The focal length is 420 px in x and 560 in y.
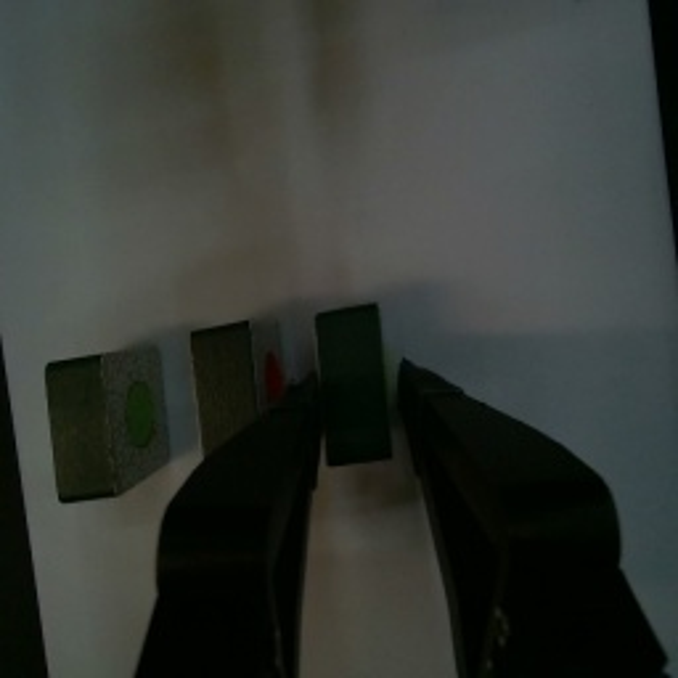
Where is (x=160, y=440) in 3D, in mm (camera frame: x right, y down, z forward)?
(-73, 30, 166)

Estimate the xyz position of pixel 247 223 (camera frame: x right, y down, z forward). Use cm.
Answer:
(-3.7, -3.5, 16.4)

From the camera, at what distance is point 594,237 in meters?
0.151

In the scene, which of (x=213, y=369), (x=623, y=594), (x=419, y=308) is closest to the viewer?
(x=623, y=594)

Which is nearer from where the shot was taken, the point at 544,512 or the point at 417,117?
the point at 544,512

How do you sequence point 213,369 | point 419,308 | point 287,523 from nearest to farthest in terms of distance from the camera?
point 287,523 → point 213,369 → point 419,308

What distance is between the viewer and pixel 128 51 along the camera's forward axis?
168 mm

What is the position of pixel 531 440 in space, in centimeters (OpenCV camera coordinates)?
(4.1, 1.6, 8.8)

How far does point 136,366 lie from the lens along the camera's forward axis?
0.157 m

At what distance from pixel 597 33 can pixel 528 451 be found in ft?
0.433

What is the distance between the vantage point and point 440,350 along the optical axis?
0.517 ft

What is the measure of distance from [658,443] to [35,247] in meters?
0.254

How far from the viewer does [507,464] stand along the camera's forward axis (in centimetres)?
8.1

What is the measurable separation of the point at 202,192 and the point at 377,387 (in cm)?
9.5

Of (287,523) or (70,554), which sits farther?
(70,554)

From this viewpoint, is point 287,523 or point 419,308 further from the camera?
point 419,308

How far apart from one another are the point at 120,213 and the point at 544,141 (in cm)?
16.8

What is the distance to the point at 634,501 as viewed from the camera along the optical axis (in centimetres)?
15.2

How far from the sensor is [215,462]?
0.287ft

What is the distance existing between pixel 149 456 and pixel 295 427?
3.45 inches

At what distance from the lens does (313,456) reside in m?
0.130

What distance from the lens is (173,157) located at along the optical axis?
0.167 metres
